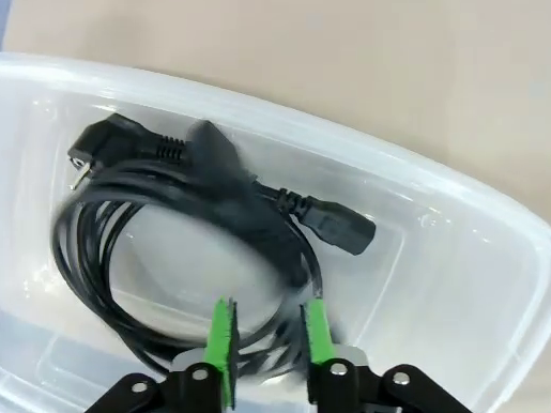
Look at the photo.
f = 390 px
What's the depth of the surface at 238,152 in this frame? Roughly 23.1cm.
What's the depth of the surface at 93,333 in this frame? Roughly 26.6cm.
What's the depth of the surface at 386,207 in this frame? Roughly 24.1cm.
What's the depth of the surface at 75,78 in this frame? Roughly 12.6cm.
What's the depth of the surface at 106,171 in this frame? Roughly 18.9cm.
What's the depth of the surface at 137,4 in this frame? Roughly 21.4cm.
